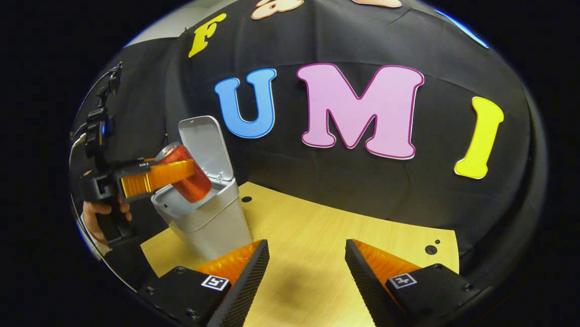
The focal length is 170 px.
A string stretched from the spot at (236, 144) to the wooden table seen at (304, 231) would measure 536 mm.
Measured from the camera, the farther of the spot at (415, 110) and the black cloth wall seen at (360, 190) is the black cloth wall seen at (360, 190).
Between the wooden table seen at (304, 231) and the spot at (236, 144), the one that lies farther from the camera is the spot at (236, 144).
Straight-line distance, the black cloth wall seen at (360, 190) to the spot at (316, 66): 502 mm.
